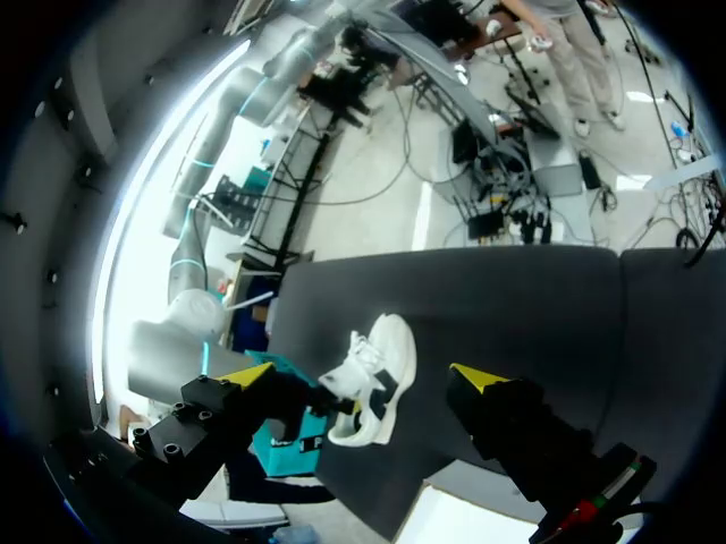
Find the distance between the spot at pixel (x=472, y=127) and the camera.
838 millimeters

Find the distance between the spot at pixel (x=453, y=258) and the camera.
449 millimeters

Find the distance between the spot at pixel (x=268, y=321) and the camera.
2649 millimeters

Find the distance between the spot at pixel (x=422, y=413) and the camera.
392 millimeters

